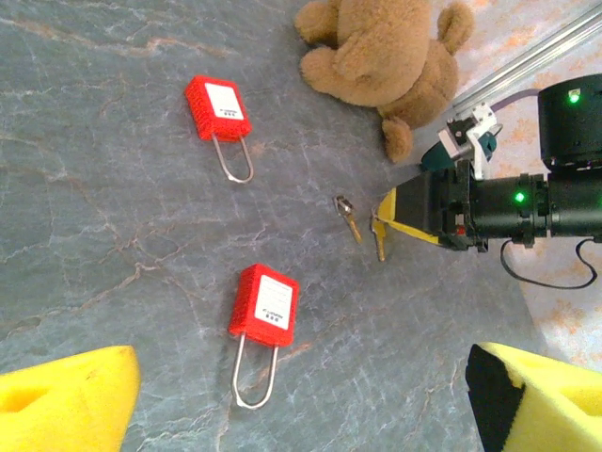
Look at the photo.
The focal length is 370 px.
[request] Looking at this photo, would you say the point at column 198, row 366 is nearer to the camera than the point at column 416, row 297?
[reply] yes
[request] Give the range difference of the key at pixel column 378, row 236 relative to the point at column 586, row 118. (in mm) Reply in plain English.
[reply] How much farther the key at pixel column 378, row 236 is than the point at column 586, row 118 from the camera: 116 millimetres.
[request] Which is farther from the spot the photo was taken from, the bear at pixel column 386, row 46 or the point at column 311, row 429? Reply in plain English.
[reply] When the bear at pixel column 386, row 46 and the point at column 311, row 429 are compared by camera distance, the farther is the bear at pixel column 386, row 46.
[request] What's the camera depth reading for the point at column 525, row 261 (mm)? Reply in plain English.
[reply] From the viewpoint of this photo, the point at column 525, row 261 is 699 millimetres away.
[request] What is the distance between the camera and the point at column 465, row 130 (mm)? Reply in plain English.
[reply] From the lens, the point at column 465, row 130 is about 365 millimetres away.
